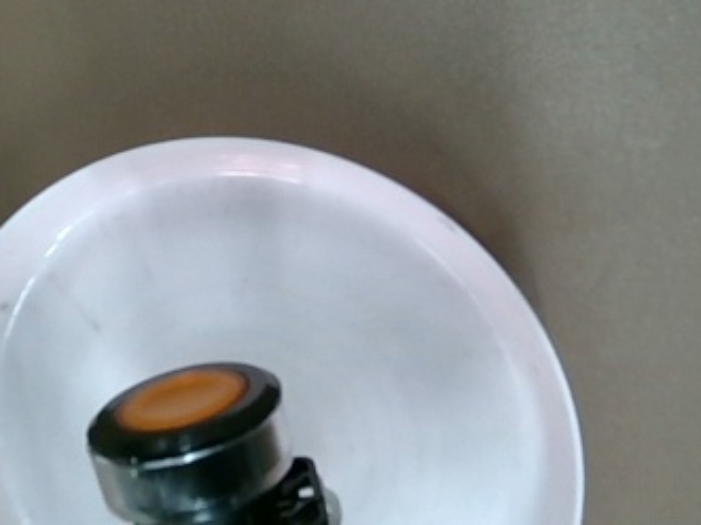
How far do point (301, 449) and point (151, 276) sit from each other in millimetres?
67

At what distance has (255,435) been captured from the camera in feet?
0.450

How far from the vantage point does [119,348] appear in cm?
23.6

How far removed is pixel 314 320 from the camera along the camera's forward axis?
8.99 inches

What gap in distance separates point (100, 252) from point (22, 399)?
0.176 ft

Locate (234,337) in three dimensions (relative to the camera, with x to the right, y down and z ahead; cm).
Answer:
(-3.3, 2.1, 23.2)

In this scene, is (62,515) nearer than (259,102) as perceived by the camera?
No

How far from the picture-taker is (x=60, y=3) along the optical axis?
223 millimetres

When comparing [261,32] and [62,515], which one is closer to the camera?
[261,32]

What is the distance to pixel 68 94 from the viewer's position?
228 millimetres

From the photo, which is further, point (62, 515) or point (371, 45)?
point (62, 515)

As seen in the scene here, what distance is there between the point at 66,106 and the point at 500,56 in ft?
0.392

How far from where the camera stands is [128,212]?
0.737 feet

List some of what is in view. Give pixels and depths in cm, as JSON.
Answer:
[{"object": "orange switch", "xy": [189, 439], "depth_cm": 13.4}, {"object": "pink plate", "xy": [443, 373], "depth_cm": 22.6}]

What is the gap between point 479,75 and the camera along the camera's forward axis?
214 millimetres

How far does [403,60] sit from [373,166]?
28mm

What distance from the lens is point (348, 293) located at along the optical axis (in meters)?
0.225

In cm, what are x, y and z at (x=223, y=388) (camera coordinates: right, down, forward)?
(-2.4, 2.3, 15.0)
